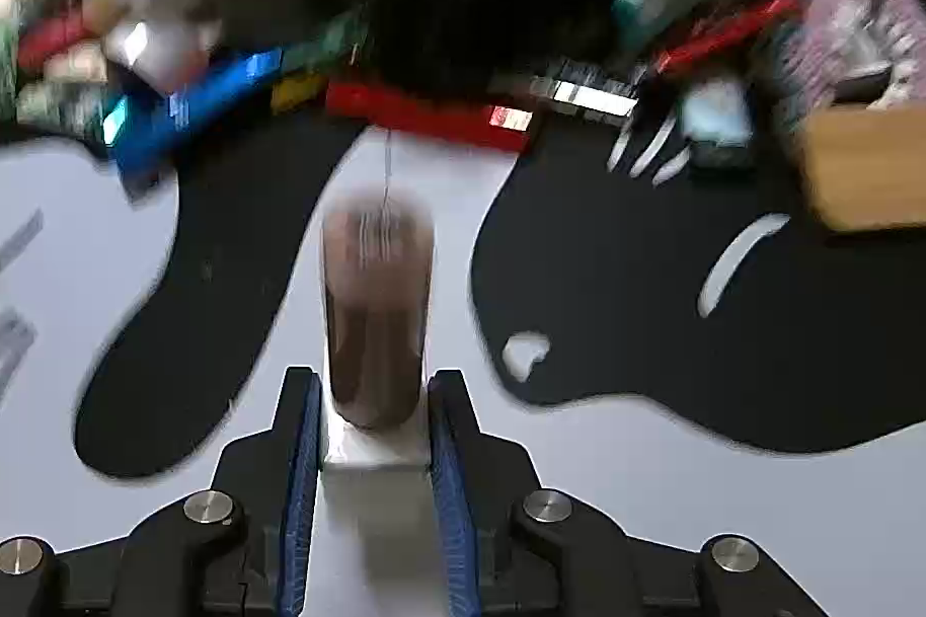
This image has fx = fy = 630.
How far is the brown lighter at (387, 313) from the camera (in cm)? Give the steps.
True size ≈ 1.7 cm
Edges: (324, 312), (427, 315)
Size in pixels = sqrt((427 - 324)^2 + (315 - 312)^2) = 103 px
Depth = focal length * true size / size in pixels = 630 * 1.7 / 103 = 10.4 cm
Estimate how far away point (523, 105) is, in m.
0.218
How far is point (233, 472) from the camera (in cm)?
8.9
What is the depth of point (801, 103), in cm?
17.5
